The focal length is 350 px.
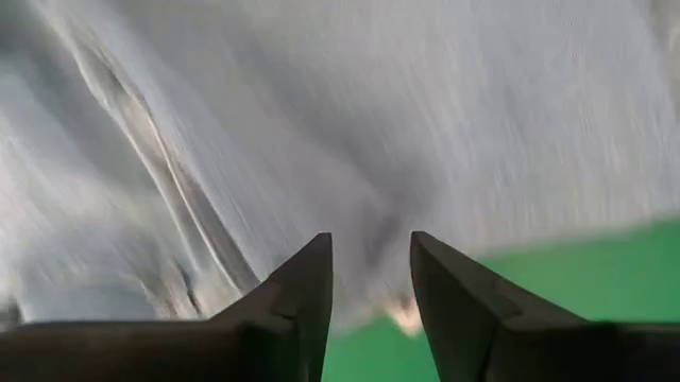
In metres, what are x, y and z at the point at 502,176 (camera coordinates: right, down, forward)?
(0.081, -0.008, 0.172)

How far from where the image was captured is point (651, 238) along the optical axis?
17.0 cm

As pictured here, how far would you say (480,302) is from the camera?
66mm

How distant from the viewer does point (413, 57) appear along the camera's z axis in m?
0.160

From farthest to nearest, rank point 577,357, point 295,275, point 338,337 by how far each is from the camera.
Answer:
point 338,337, point 295,275, point 577,357

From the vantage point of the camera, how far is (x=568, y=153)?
16.5 centimetres

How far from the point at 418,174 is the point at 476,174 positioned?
2.9cm

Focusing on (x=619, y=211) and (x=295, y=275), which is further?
(x=619, y=211)

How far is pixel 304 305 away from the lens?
0.062 metres

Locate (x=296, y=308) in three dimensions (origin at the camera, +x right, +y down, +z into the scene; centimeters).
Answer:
(-0.8, 2.0, 6.0)

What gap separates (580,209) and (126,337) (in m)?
0.196

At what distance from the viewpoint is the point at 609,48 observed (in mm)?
149

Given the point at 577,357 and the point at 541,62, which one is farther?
the point at 541,62

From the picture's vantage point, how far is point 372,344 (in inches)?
8.09

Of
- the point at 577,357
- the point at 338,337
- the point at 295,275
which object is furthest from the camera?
the point at 338,337

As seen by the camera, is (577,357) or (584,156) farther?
(584,156)

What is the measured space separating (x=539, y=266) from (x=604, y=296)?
0.036 m

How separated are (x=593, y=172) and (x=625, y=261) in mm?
52

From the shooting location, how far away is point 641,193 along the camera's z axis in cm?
16.2

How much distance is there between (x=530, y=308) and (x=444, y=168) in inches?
4.69

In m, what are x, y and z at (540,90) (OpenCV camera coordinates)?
(0.093, -0.047, 0.159)

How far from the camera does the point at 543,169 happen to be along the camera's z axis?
16.9 centimetres

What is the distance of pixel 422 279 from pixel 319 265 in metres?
0.035
